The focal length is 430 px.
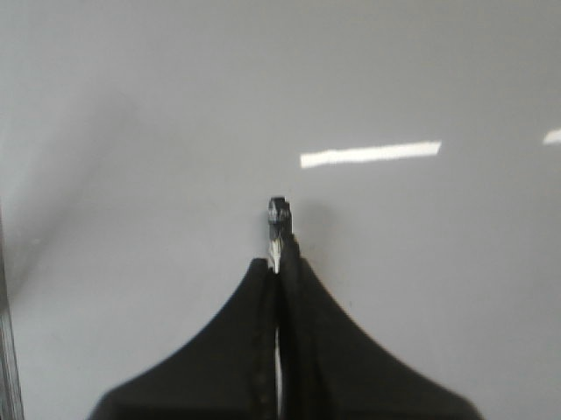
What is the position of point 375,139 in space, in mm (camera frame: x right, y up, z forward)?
(89, 49, 405)

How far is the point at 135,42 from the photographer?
1.320 feet

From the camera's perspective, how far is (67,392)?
411 mm

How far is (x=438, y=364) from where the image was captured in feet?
1.34

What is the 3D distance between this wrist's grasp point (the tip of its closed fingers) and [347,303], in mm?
308

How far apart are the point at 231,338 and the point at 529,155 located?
412 mm

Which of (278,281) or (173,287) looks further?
(173,287)

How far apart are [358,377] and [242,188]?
34.9 centimetres

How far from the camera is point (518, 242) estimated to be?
40.6cm

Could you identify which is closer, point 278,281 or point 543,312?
point 278,281

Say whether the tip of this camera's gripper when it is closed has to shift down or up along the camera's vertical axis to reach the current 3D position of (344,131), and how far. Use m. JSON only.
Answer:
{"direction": "up", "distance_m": 0.090}

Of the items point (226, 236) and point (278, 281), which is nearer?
point (278, 281)

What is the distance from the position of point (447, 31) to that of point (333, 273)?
248 mm

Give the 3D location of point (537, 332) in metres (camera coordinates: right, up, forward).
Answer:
(0.240, -0.131, 0.407)

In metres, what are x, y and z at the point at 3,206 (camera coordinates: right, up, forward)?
(-0.258, -0.014, 0.404)

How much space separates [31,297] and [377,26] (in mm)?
410

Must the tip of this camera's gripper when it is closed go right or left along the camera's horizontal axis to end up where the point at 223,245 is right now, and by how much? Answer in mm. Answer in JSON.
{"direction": "left", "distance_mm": 53}

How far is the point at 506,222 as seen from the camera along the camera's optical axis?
0.41m

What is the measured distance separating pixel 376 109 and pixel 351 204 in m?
0.09

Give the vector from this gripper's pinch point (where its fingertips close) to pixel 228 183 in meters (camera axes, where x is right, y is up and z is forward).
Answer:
(-0.049, 0.041, 0.289)

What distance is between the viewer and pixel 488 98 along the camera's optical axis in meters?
0.40

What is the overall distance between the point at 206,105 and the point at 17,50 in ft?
0.59

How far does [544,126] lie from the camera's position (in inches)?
15.88

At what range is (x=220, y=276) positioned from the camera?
40.8 centimetres

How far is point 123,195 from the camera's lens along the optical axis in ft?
1.33
